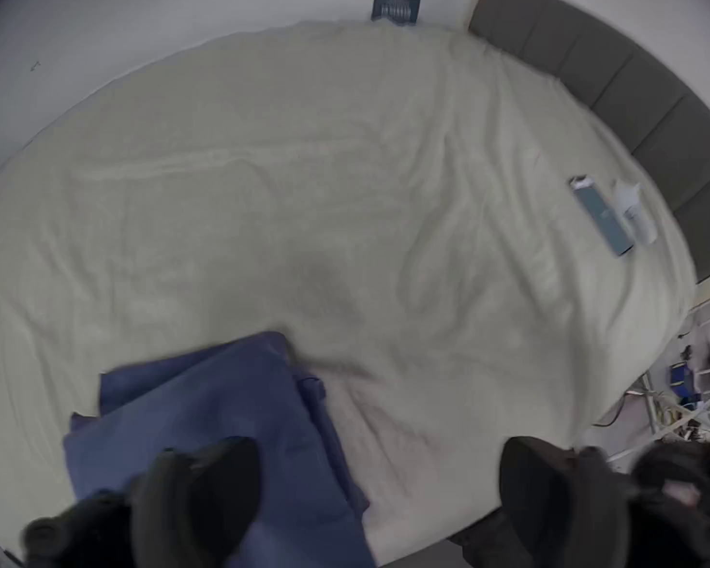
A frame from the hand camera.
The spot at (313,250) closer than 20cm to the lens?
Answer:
no
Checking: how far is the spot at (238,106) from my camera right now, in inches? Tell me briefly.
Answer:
From where the picture was taken, the spot at (238,106) is about 12.9in away.
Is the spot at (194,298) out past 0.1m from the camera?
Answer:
yes
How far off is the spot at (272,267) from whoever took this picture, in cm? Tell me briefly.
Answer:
In this image, the depth of the spot at (272,267) is roughly 23.8cm.
